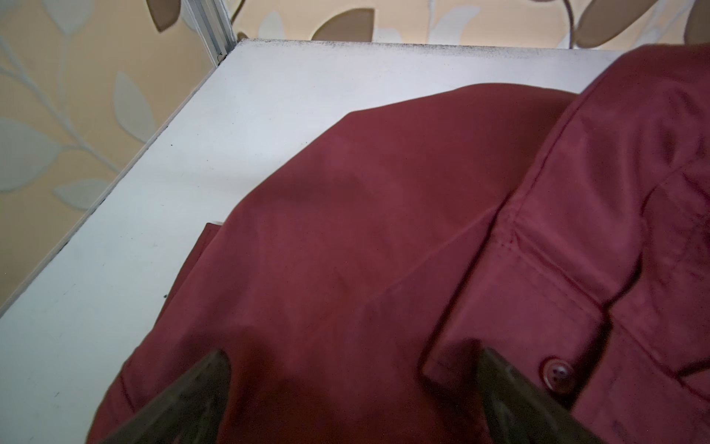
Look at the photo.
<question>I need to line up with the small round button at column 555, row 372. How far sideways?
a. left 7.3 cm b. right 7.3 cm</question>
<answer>b</answer>
